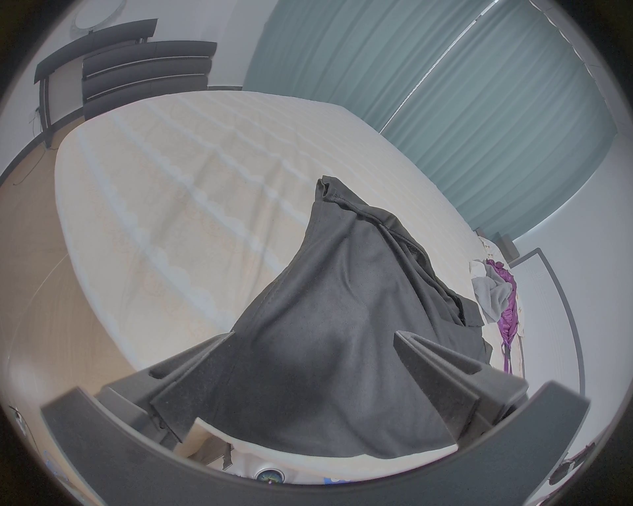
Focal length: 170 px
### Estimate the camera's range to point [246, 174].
approx. 21 centimetres

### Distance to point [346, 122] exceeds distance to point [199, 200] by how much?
approx. 53 centimetres

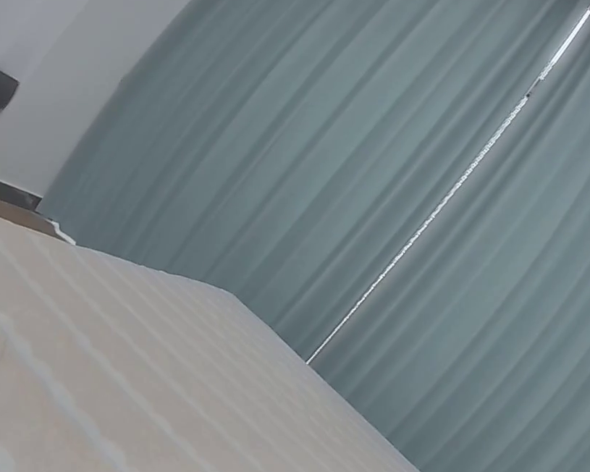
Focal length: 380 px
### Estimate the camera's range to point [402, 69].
approx. 161 centimetres

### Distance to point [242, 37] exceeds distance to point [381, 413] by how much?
approx. 55 centimetres

